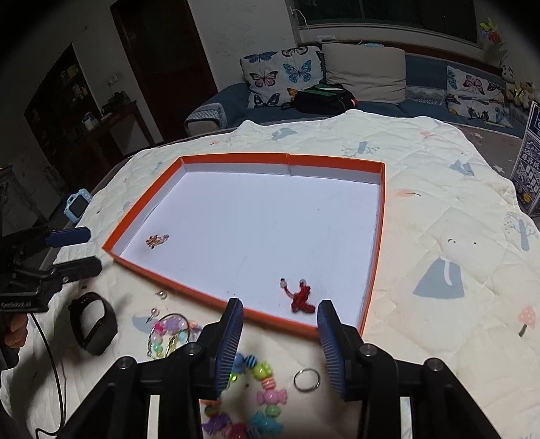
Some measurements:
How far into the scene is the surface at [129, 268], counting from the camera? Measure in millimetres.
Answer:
244mm
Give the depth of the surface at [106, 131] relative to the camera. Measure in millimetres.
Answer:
1792mm
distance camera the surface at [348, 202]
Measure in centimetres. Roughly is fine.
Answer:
24cm
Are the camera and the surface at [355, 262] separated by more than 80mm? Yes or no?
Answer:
yes
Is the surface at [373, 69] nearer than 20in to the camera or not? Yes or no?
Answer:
no
